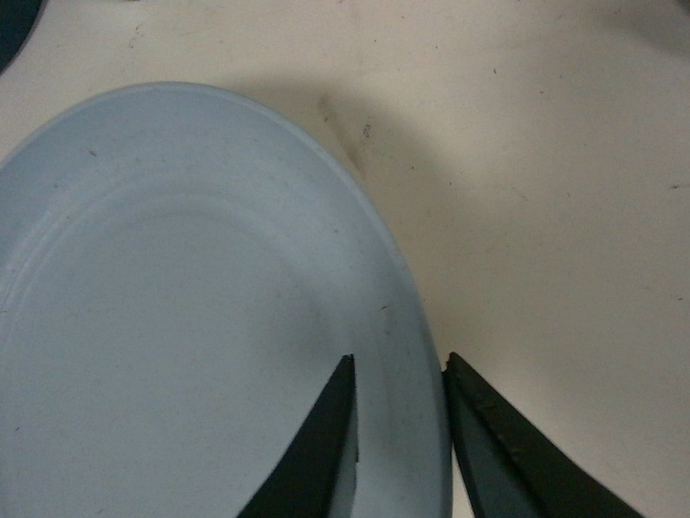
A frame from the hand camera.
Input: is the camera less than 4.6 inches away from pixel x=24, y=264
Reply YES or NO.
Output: NO
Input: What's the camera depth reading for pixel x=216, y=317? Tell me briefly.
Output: 6 inches, roughly.
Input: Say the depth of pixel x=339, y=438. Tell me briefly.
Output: I'd estimate 3 inches.
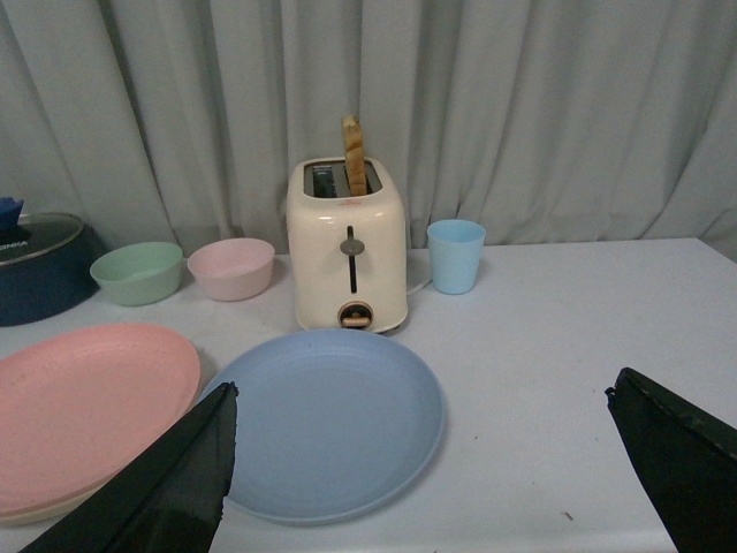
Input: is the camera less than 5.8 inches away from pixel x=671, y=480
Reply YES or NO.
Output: YES
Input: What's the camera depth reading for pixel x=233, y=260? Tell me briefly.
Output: 27 inches, roughly.
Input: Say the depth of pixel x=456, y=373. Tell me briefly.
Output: I'd estimate 19 inches.
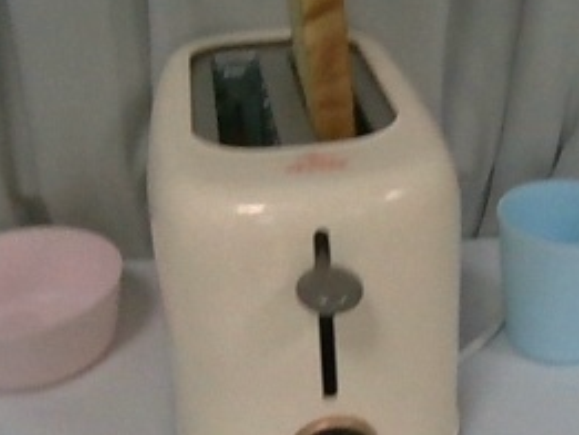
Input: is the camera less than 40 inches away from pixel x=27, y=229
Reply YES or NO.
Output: YES
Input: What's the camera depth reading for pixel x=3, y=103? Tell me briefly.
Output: 21 inches, roughly.
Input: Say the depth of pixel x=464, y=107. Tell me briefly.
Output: I'd estimate 21 inches.
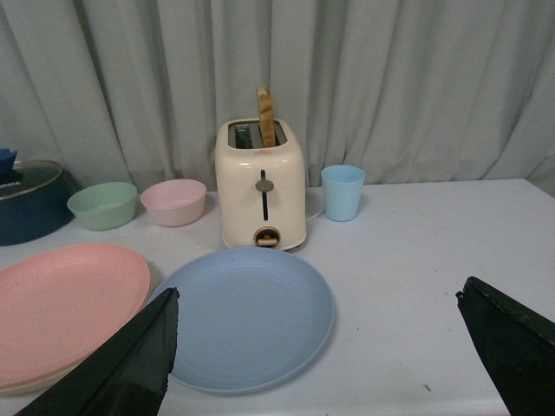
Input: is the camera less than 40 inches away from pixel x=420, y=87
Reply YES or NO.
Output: YES
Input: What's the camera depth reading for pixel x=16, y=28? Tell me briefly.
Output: 21 inches, roughly.
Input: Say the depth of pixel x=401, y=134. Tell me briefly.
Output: I'd estimate 27 inches.
